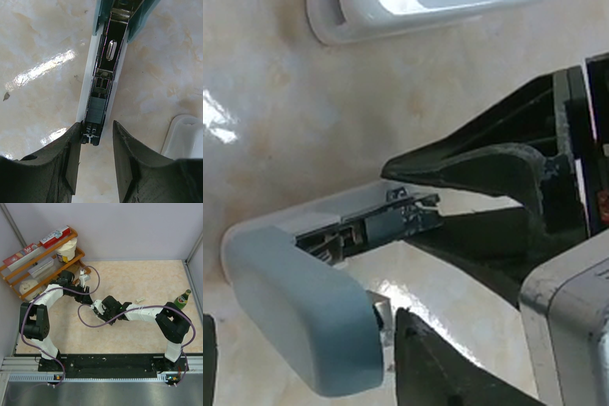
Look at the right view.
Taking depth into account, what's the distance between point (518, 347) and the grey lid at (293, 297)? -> 24.6 cm
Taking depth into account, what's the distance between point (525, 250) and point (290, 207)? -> 9.8 cm
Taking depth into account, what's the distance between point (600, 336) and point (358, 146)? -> 18.4 cm
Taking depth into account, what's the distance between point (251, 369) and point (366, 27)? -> 14.8 cm
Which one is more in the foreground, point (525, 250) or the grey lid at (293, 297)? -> the grey lid at (293, 297)
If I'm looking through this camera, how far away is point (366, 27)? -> 24.5 cm
